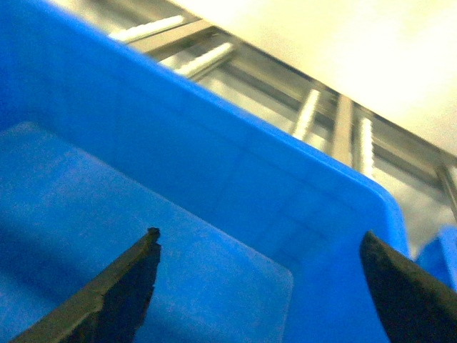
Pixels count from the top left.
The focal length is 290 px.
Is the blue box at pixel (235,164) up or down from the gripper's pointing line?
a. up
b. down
b
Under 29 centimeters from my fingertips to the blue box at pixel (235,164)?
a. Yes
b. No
a
